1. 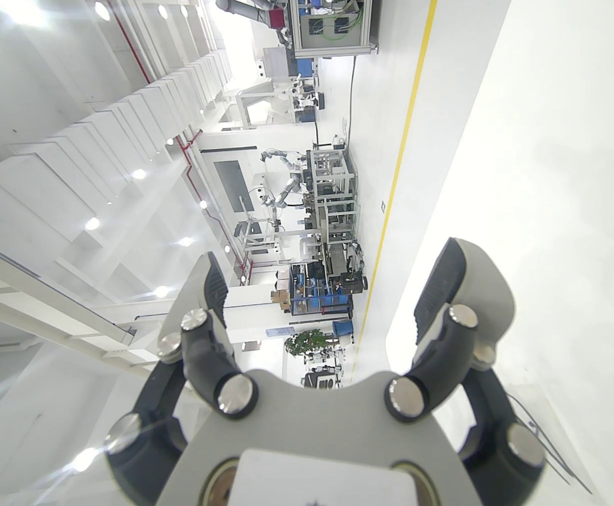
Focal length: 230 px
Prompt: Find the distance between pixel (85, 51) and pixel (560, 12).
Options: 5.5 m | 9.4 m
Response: 5.5 m

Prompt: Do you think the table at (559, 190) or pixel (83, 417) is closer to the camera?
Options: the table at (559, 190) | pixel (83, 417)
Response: the table at (559, 190)

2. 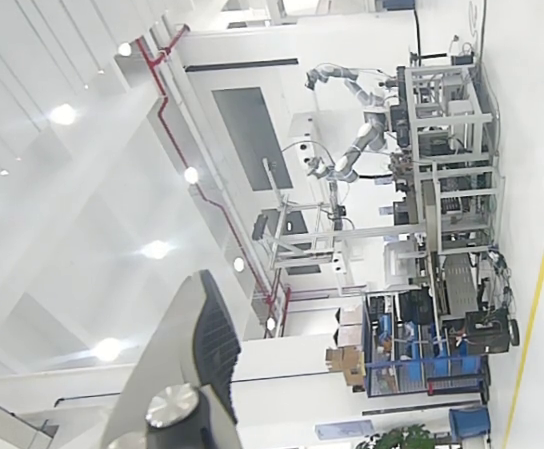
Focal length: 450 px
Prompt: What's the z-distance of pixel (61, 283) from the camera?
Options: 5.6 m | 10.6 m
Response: 5.6 m

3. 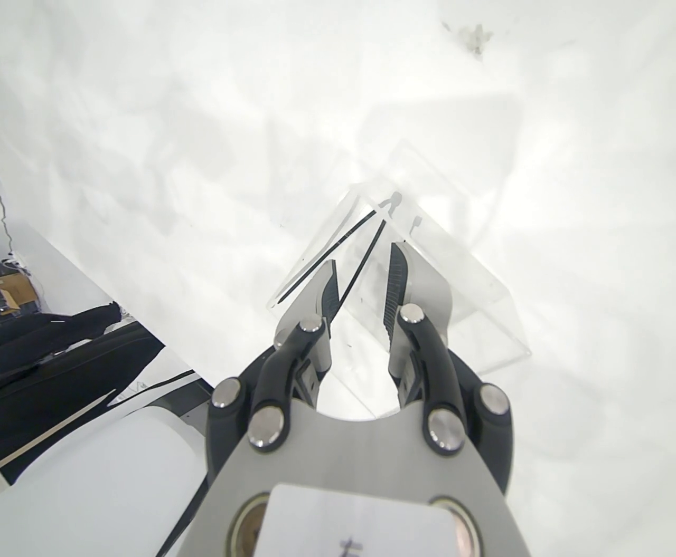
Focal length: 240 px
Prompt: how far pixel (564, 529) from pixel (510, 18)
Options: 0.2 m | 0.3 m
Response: 0.3 m

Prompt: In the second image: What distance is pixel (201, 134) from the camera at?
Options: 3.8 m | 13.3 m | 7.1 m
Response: 7.1 m

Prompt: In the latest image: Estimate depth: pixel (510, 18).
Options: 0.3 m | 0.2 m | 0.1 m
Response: 0.1 m

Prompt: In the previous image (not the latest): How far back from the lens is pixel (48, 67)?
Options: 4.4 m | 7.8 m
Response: 4.4 m

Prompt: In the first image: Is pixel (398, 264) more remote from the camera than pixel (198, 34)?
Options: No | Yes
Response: No

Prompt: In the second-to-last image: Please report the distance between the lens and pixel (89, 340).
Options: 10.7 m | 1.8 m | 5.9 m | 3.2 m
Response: 5.9 m

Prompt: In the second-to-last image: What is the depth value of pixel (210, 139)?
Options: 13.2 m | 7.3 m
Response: 7.3 m

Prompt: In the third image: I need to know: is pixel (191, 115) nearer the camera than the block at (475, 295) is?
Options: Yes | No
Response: No

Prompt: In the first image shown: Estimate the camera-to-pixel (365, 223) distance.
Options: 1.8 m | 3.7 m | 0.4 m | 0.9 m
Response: 3.7 m

